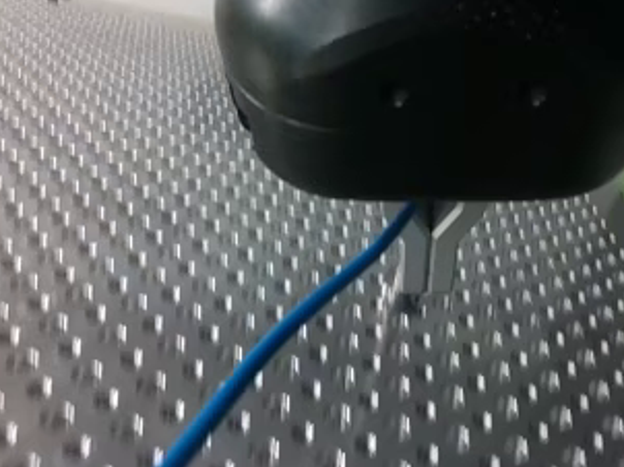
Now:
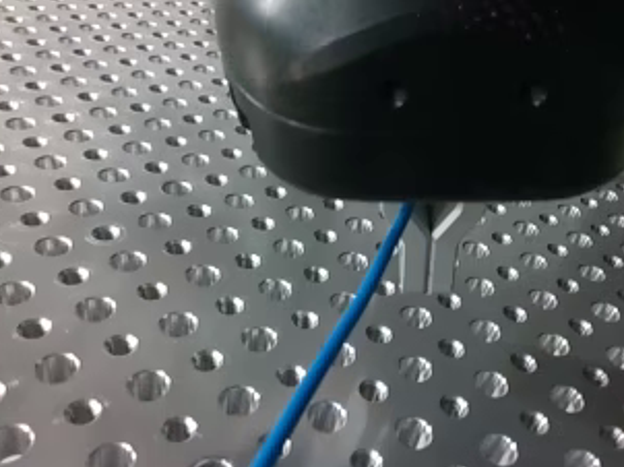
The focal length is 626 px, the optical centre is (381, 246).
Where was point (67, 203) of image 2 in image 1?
[36, 420]
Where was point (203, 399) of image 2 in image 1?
out of view
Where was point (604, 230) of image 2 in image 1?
[584, 406]
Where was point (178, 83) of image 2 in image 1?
[157, 251]
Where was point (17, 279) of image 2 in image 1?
out of view
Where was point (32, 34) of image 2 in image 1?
[10, 199]
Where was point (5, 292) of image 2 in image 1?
out of view
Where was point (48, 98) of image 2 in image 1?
[23, 280]
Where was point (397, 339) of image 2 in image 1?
out of view
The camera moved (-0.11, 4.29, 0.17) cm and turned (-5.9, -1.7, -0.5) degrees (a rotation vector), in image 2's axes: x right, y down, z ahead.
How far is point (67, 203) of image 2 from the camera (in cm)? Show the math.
In image 1: (36, 420)
Lens distortion: small
Without the rotation = (36, 420) rotated by (5.9, 1.7, 0.5) degrees = (66, 347)
Disparity in y = 347 - 203 = 144 px
Pixels from centre = 347 - 246 = 101 px
Depth = (focal length * move down - pixels from centre * move ahead) / disparity = (626 * 4.29 - 101 * 0.17) / 144 = (2685.54 - 17.17) / 144 = 2668.37 / 144 = 18.5 cm
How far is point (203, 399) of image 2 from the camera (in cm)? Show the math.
In image 1: out of view, so can't triangulate
Depth: about 13.9 cm
